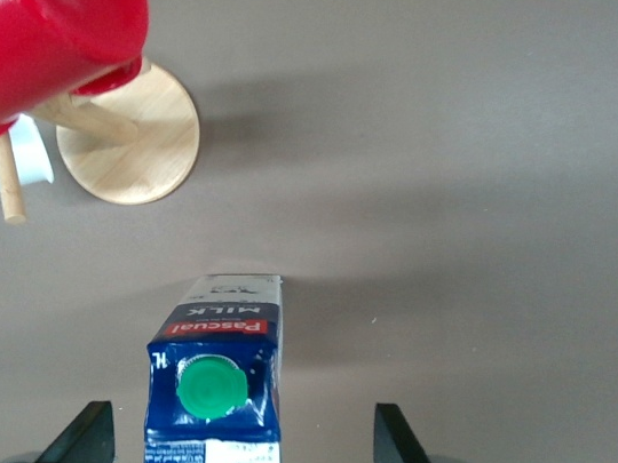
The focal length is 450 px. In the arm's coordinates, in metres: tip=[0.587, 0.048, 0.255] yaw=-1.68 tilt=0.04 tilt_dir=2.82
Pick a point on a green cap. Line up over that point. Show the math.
Green cap: at (213, 385)
Going straight down, the gripper lands at: (252, 365)
Offset right in the picture ≈ -0.020 m
Offset up in the picture ≈ -0.008 m
Picture right, in the arm's axes = (cos(yaw), sin(yaw)) = (cos(-1.68), sin(-1.68)) = (-0.109, -0.994)
Picture up, in the arm's axes = (-sin(yaw), cos(yaw)) = (0.994, -0.109)
Move = offset right × picture right + offset up × picture up = -0.020 × (-0.109, -0.994) + (-0.008) × (0.994, -0.109) = (-0.006, 0.021) m
New position = tip + move = (0.587, 0.048) + (-0.006, 0.021) = (0.581, 0.069) m
Length of the move = √((-0.006)² + 0.021²) = 0.022 m
Already lined up (within 0.02 m)? 0.022 ≥ 0.02, so no
